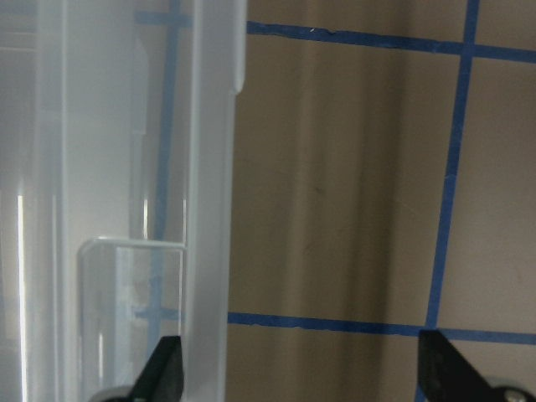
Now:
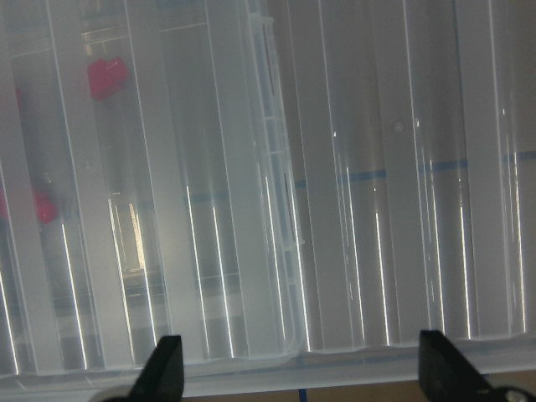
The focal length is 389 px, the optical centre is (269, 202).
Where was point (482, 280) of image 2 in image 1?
out of view
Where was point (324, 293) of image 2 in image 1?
out of view
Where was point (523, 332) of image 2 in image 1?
out of view
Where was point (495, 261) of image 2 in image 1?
out of view
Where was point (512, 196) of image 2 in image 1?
hidden
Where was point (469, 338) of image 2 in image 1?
out of view
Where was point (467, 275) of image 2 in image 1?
out of view
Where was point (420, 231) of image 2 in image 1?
out of view
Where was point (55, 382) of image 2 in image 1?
out of view
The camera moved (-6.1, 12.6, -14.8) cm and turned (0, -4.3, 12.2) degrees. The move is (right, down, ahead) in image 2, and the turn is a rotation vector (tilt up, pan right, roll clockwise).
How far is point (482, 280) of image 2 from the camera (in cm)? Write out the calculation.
In image 1: out of view, so can't triangulate
Depth ≈ 49.2 cm
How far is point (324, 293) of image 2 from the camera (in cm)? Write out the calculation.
In image 1: out of view, so can't triangulate
Depth ≈ 50.0 cm
